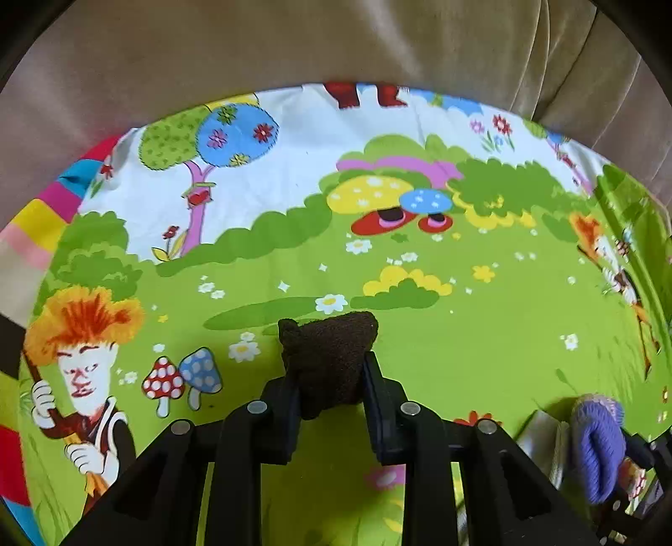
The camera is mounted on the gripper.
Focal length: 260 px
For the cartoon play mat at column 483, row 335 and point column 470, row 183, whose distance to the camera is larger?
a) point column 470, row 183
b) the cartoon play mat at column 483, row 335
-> a)
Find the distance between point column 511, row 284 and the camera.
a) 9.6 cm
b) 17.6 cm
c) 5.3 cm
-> b)
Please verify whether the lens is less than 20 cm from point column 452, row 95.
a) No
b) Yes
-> a)
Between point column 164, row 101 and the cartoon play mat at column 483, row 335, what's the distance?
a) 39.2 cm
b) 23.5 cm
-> a)
